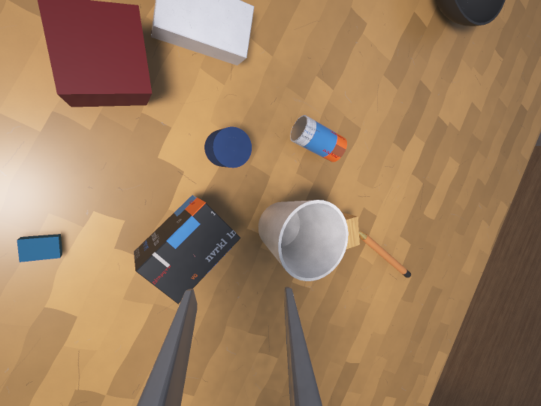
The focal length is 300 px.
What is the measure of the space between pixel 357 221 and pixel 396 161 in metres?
0.13

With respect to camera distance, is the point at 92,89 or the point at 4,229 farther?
the point at 4,229

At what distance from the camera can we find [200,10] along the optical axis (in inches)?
10.72

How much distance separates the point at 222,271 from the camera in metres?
0.35

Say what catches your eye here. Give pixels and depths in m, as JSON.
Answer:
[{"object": "battery", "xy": [318, 138], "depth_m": 0.341}, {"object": "box", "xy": [184, 248], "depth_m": 0.265}, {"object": "cup", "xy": [305, 237], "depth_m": 0.368}, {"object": "cylinder", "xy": [228, 147], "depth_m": 0.295}, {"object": "block", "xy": [96, 53], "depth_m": 0.216}, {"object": "pen", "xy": [385, 254], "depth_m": 0.443}]

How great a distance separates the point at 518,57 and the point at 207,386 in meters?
0.72

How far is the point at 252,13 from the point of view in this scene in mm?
292

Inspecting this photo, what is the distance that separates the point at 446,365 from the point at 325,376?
1.96m

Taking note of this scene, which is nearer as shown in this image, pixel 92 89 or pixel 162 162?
pixel 92 89

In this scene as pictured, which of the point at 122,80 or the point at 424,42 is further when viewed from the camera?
the point at 424,42

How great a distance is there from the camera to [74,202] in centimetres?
27.6

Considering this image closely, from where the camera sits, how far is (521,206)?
2.03 meters

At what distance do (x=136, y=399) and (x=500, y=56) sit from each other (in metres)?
0.73

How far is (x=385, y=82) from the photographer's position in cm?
41.2

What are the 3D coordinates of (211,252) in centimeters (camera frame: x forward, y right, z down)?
(27.6, -5.4, 4.5)

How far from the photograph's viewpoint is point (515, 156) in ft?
1.88

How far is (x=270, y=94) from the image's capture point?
0.34m

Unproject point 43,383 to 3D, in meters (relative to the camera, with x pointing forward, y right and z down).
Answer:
(0.285, -0.214, 0.170)
